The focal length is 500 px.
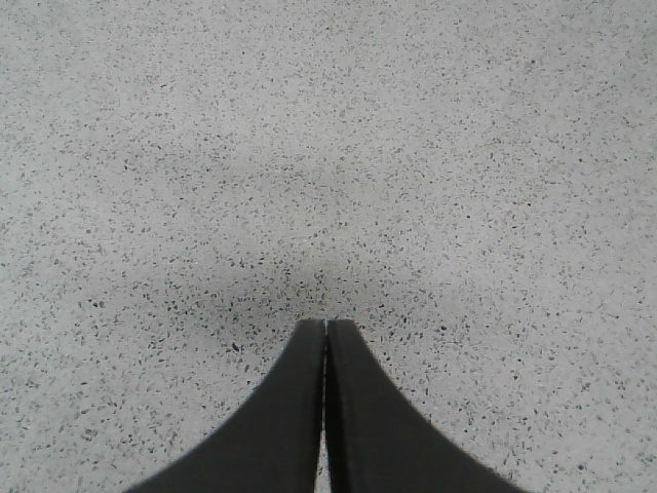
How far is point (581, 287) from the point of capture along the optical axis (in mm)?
304

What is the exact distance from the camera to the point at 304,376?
88 mm

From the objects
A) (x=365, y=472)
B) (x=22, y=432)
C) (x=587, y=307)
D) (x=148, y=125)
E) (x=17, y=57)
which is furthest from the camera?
(x=17, y=57)

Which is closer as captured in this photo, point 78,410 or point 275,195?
point 78,410

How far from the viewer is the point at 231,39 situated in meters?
0.386

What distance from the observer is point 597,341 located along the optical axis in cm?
29.0

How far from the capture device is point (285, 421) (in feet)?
0.241

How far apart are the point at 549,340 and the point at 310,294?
0.457ft

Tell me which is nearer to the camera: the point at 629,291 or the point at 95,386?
the point at 95,386

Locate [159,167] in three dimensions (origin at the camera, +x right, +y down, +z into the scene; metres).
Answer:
(-0.110, -0.044, 0.337)

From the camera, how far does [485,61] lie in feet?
1.244

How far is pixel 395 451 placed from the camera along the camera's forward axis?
0.066 meters

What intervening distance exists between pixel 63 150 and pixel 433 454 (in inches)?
13.63

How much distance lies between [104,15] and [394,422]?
418 millimetres

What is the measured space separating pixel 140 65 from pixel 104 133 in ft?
0.205

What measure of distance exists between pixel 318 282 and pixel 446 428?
4.17 inches

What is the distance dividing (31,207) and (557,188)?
0.339m

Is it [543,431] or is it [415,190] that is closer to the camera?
[543,431]

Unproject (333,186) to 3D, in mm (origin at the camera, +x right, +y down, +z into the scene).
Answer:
(5, -32, 333)

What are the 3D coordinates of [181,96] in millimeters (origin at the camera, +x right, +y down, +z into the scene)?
(-103, -99, 363)

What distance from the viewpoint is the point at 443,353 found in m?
0.286

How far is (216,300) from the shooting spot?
29.9cm

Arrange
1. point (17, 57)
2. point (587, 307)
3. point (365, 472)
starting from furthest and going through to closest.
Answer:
point (17, 57) → point (587, 307) → point (365, 472)
